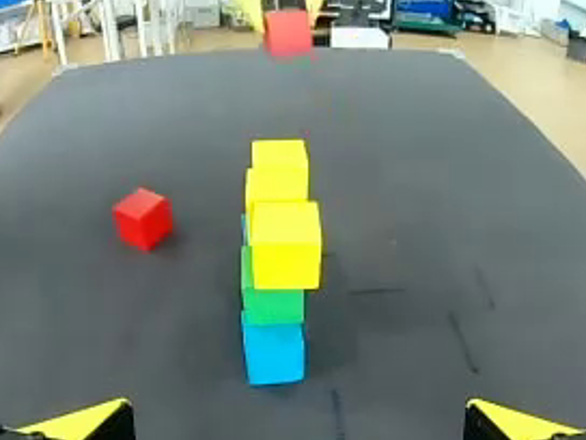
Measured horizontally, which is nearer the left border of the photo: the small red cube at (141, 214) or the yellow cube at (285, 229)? The small red cube
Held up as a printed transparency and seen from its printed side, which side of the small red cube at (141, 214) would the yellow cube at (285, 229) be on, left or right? Right
